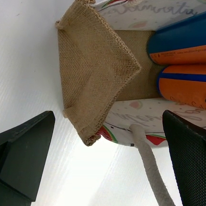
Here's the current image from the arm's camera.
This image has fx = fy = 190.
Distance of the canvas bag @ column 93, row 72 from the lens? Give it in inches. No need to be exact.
9 inches.
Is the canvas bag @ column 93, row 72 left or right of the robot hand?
Left.
